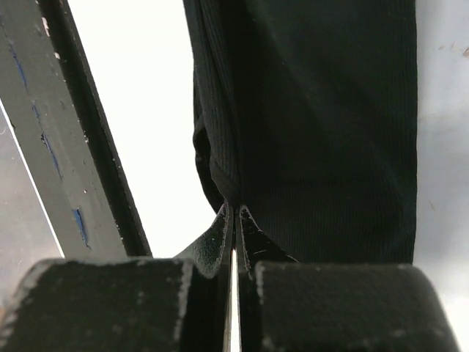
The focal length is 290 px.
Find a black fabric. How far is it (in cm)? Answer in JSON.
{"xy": [305, 83], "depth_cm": 15.6}
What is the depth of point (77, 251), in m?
0.33
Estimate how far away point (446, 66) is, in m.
0.13
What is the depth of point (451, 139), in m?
0.14
